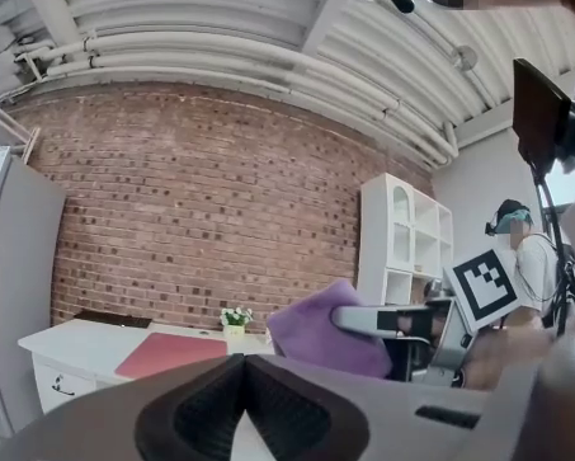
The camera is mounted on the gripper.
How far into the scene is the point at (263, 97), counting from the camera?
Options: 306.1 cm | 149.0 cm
149.0 cm
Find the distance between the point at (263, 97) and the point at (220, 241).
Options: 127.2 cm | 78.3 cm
127.2 cm
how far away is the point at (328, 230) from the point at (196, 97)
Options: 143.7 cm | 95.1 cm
143.7 cm
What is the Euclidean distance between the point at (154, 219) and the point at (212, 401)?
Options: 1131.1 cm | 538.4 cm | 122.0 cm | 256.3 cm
122.0 cm
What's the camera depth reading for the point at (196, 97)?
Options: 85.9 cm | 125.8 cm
125.8 cm
